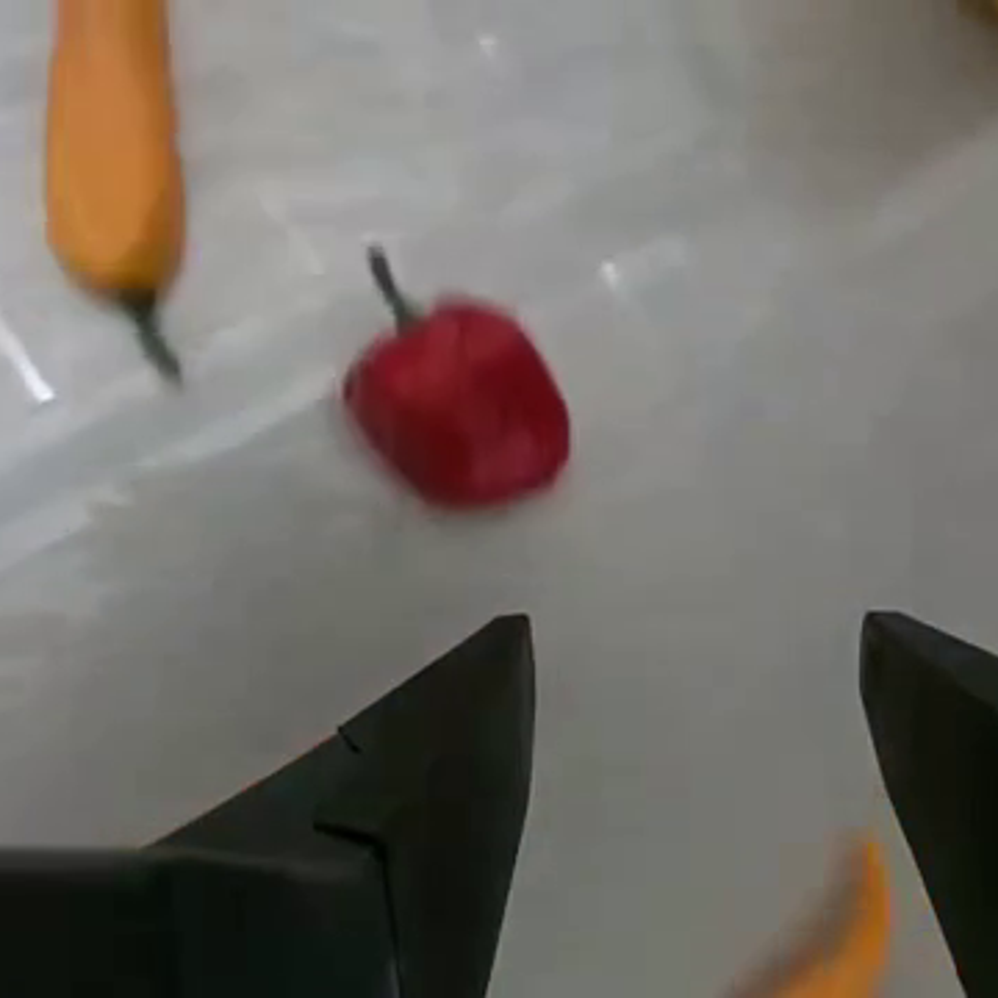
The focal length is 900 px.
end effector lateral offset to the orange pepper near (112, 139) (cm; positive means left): 7.8
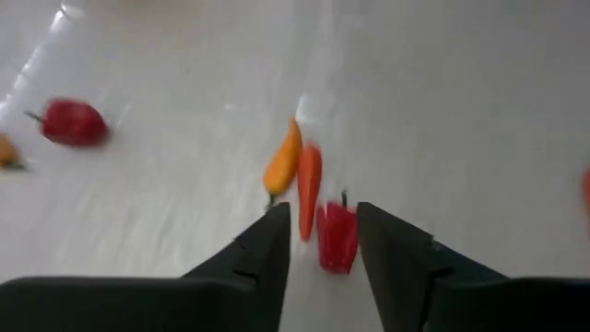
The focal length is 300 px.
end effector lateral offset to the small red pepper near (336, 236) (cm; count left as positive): -1.1
